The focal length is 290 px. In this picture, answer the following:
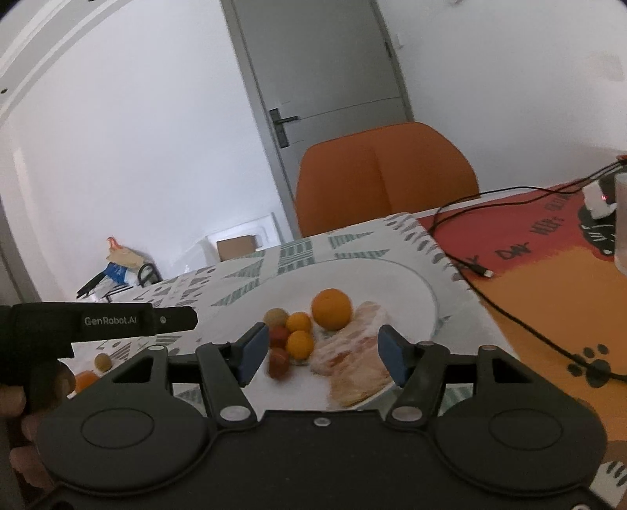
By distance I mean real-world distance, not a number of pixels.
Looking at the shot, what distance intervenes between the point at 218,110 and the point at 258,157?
1.281ft

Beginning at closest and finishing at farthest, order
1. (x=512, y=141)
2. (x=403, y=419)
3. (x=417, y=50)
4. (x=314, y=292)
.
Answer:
(x=403, y=419)
(x=314, y=292)
(x=512, y=141)
(x=417, y=50)

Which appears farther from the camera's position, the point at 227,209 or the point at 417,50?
the point at 227,209

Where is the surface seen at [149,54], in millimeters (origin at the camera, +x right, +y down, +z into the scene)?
(-1110, -1316, 1277)

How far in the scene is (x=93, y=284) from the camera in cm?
165.9

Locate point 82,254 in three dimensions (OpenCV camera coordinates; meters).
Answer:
(-1.926, -0.040, 1.766)

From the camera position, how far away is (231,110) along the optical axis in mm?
1493

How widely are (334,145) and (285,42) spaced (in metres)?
1.141

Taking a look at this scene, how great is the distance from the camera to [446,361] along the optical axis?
3.15 inches

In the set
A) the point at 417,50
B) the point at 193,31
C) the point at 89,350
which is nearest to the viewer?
the point at 89,350

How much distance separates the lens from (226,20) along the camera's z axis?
123.9 cm

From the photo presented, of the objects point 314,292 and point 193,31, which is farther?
point 193,31

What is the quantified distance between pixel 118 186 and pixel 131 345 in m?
1.806

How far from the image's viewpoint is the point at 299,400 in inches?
7.91

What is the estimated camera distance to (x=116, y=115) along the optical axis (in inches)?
55.72

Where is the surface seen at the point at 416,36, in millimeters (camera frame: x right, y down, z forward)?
(455, -1076, 1055)

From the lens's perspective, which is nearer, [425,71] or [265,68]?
[425,71]

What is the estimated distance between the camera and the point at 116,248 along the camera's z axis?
1703 millimetres

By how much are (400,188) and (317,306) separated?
22.92 inches

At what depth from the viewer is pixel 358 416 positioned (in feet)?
0.185

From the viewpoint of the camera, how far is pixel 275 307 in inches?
12.07

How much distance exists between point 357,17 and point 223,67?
85.3cm

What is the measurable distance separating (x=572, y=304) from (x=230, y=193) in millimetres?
1741
